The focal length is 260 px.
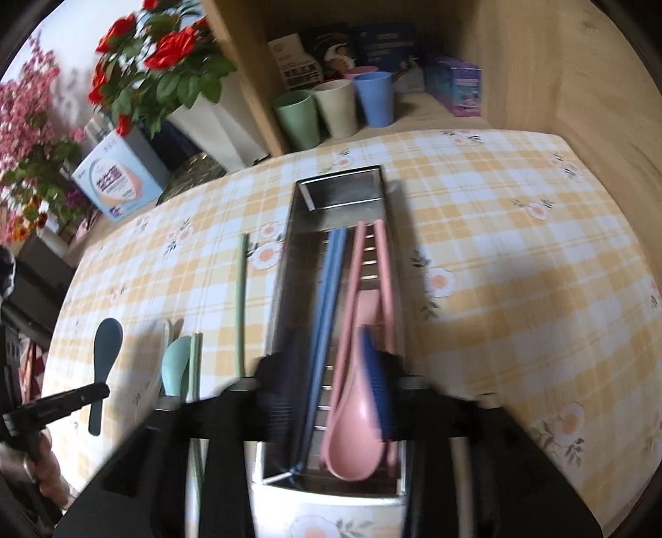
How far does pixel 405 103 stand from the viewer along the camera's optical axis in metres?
0.467

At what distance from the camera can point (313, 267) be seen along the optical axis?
0.806 feet

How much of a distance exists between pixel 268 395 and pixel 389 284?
0.483 ft

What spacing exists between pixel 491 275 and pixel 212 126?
444 mm

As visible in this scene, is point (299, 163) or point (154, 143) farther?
point (154, 143)

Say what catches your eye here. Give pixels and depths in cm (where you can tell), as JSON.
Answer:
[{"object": "blue box", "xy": [116, 186], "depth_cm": 48.6}, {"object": "wooden wall", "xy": [579, 83]}, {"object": "steel tray", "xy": [290, 257], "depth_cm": 21.6}, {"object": "pink spoon", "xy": [354, 439], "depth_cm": 13.9}, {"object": "white flower pot", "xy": [207, 120], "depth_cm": 33.1}, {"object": "mint spoon", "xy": [176, 364], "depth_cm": 20.8}]

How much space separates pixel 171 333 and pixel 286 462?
0.616 feet

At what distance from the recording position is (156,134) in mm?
494

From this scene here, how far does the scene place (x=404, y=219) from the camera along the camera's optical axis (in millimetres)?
251

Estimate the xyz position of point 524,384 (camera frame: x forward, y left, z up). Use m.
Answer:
(0.136, -0.148, -0.082)

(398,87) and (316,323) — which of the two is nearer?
(316,323)

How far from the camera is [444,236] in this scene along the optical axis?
0.227 m

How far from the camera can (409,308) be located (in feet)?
0.652

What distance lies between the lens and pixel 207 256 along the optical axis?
0.301m

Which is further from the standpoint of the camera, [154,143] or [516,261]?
[154,143]

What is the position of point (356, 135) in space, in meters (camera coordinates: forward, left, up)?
(0.419, -0.054, 0.257)

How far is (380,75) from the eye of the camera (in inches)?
14.14

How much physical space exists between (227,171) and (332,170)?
26.2 centimetres
